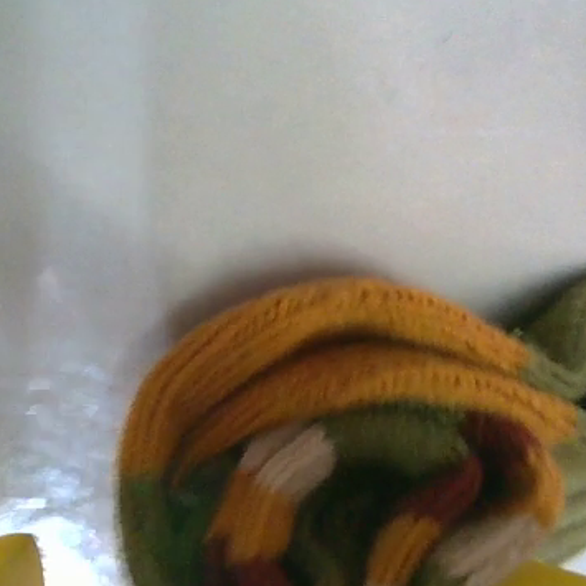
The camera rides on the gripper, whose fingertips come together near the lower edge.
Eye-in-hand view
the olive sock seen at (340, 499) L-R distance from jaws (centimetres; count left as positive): -1.4
